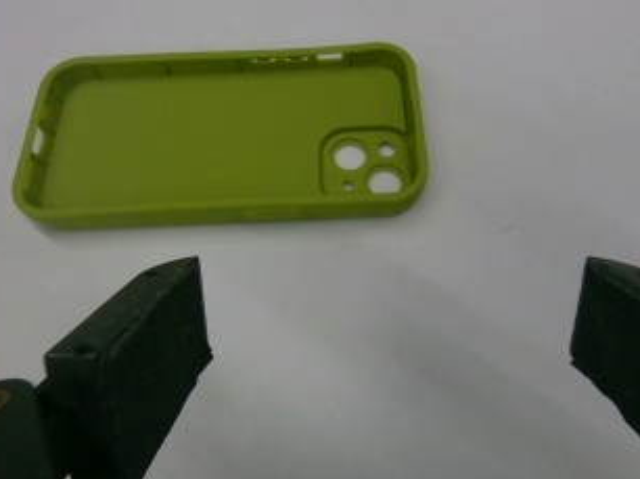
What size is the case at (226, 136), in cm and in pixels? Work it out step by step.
True size ≈ 15.4 cm
Edge pixels: (23, 147), (422, 127)
Size in the image = √((422 - 23)² + (147 - 127)²) = 400 px
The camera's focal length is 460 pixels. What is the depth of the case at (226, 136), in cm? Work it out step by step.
Depth = focal length × true size / size in the image = 460 × 15.4 / 400 = 17.7 cm
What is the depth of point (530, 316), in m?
0.16
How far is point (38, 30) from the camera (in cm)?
21.6
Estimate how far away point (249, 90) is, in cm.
19.4
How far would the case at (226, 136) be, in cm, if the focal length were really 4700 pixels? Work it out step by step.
Depth = focal length × true size / size in the image = 4700 × 15.4 / 400 = 180.9 cm
